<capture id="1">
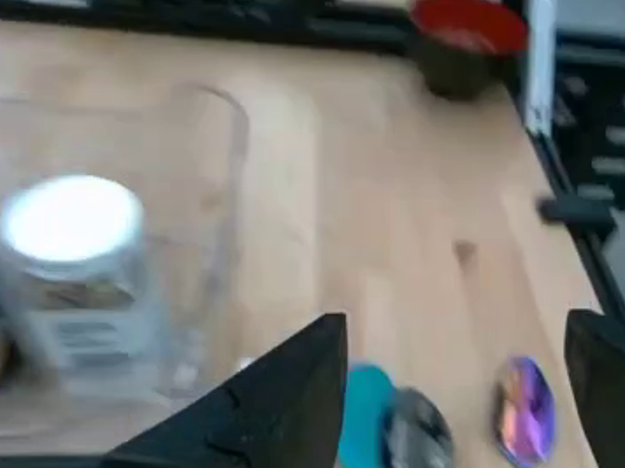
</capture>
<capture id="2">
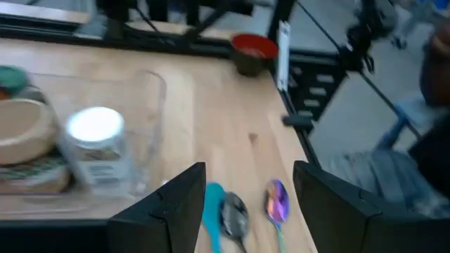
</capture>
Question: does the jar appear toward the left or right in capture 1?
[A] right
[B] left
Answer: [B]

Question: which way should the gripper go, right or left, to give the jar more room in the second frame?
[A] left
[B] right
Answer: [B]

